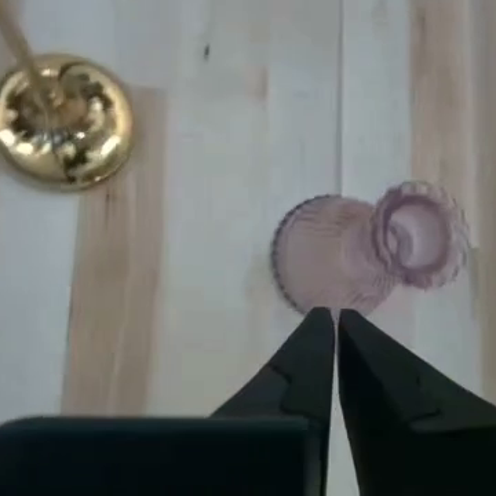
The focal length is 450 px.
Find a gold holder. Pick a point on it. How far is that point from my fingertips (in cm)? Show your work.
Where the fingertips would meet: pixel (337, 327), depth ≈ 10.9 cm
Gold holder: pixel (58, 110), depth ≈ 21.0 cm
Ahead = object depth − fingertip depth = 21.0 − 10.9 = 10.1 cm
Right of the fingertips ≈ -12.1 cm
Down from the fingertips ≈ -8.4 cm
Distance = √(ahead² + right² + down²) = √(10.1² + (-12.1)² + (-8.4)²) = 17.9 cm
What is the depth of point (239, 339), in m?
0.23
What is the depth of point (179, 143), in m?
0.23
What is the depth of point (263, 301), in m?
0.23
